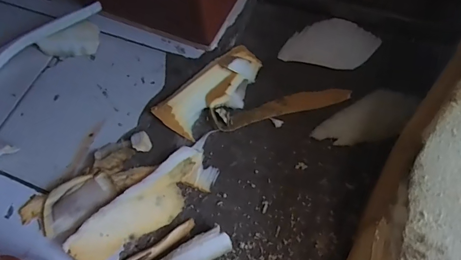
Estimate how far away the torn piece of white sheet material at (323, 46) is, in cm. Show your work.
Opposite edges: (292, 35), (377, 48)
Actual span: about 15.7 cm
Span in pixels = sqrt((377 - 292)^2 + (48 - 35)^2) = 86 px
Focal length: about 370 px
Distance from the camera = focal length * actual span / span in pixels = 370 * 15.7 / 86 = 67.5 cm
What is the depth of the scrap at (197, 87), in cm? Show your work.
Opposite edges: (244, 46), (170, 129)
Actual span: about 18.8 cm
Span in pixels = sqrt((244 - 170)^2 + (129 - 46)^2) = 111 px
Distance from the camera = focal length * actual span / span in pixels = 370 * 18.8 / 111 = 62.7 cm
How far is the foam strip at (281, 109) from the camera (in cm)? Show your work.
Opposite edges: (213, 121), (350, 96)
Actual span: about 23.2 cm
Span in pixels = sqrt((350 - 213)^2 + (121 - 96)^2) = 139 px
Distance from the camera = focal length * actual span / span in pixels = 370 * 23.2 / 139 = 61.8 cm
